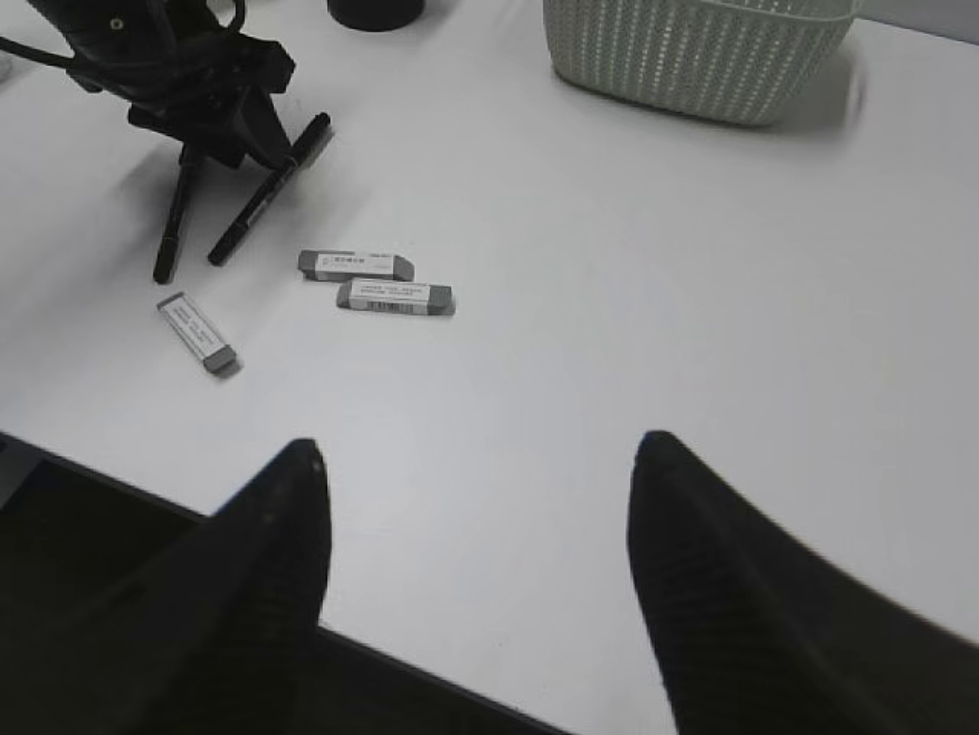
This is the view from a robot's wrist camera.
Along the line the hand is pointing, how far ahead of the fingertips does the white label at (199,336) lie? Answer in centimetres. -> 25.5 cm
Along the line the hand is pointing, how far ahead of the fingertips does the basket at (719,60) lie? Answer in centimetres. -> 40.0 cm
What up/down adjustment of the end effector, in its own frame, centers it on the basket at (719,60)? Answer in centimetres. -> 3.6 cm up
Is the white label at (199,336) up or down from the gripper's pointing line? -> down
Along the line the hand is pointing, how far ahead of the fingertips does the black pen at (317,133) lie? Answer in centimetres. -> 39.6 cm
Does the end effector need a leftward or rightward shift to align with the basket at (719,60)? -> right
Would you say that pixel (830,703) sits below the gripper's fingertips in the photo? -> yes
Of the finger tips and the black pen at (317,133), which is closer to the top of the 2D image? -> the black pen at (317,133)
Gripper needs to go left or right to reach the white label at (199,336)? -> left
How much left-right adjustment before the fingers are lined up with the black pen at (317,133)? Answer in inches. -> 3.9 in left
